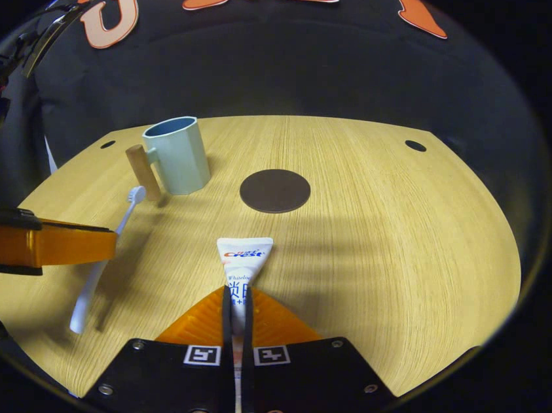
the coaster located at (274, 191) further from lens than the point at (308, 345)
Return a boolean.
True
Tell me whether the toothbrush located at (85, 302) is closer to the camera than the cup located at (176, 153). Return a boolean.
True
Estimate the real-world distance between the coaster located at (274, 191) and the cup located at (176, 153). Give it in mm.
138
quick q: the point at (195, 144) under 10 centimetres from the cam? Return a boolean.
False
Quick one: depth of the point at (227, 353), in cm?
6.8
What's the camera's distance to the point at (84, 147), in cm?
54.8
